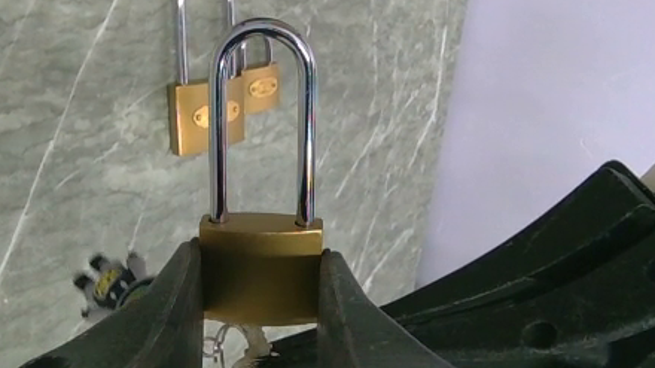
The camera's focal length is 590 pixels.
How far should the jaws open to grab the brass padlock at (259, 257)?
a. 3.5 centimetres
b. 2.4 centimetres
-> b. 2.4 centimetres
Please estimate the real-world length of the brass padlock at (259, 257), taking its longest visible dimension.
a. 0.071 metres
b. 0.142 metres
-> a. 0.071 metres
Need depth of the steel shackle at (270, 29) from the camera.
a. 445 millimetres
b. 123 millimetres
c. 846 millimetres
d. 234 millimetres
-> b. 123 millimetres
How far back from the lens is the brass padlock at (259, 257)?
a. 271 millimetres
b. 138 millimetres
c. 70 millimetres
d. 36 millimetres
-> b. 138 millimetres
